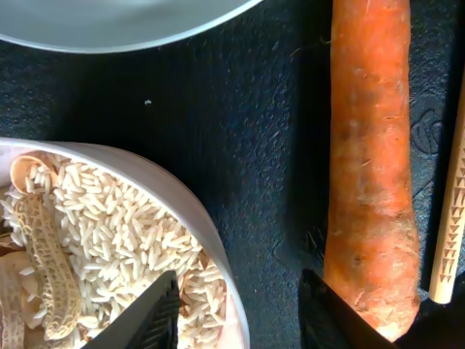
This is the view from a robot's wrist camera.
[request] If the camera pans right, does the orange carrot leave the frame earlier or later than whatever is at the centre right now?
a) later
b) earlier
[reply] a)
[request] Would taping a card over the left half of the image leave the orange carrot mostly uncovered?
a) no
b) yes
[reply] b)
